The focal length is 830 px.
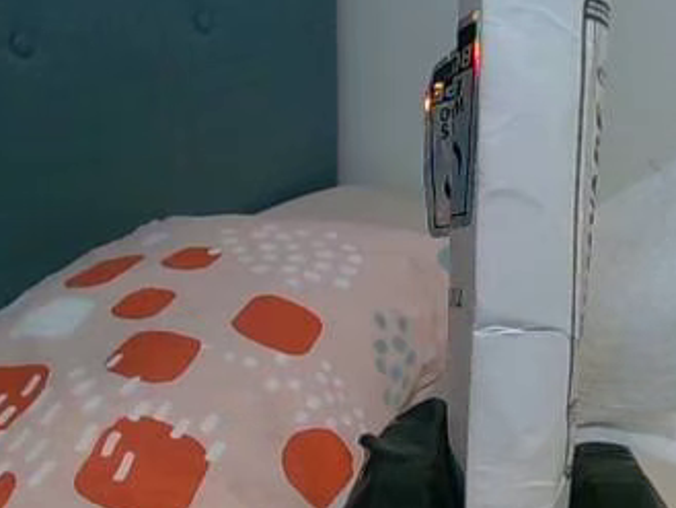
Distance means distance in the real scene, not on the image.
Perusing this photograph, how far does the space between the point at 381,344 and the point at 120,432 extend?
20.7 cm

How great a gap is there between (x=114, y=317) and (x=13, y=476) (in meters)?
0.152

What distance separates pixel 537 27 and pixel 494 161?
11 mm

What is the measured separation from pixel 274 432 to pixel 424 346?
0.200m

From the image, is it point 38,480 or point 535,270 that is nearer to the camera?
point 535,270

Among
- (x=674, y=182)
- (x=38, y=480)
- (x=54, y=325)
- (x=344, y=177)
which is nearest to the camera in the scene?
(x=674, y=182)

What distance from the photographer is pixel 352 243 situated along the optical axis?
671 millimetres

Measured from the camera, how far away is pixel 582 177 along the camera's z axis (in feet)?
0.228

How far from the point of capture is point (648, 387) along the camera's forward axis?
0.320ft

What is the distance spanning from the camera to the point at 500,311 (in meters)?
0.068

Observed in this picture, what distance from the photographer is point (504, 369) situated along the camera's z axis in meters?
0.068

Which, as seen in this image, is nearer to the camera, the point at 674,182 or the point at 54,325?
the point at 674,182

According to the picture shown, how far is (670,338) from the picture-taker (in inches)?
3.89

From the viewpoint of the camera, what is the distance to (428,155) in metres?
0.083

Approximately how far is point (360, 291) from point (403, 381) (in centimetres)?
7.2

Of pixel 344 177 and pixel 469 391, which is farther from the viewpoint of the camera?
pixel 344 177

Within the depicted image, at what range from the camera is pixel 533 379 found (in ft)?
0.225

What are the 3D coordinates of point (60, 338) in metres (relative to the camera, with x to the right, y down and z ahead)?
(-0.170, 0.053, 0.528)

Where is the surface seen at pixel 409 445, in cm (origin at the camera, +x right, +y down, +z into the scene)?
(0.7, 1.9, 8.0)

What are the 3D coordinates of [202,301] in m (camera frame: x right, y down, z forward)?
(-0.089, 0.032, 0.565)

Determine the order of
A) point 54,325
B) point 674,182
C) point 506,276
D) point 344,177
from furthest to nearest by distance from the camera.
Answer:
point 344,177, point 54,325, point 674,182, point 506,276

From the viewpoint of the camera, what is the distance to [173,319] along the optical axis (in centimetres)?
54.2

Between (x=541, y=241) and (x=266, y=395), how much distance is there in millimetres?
430
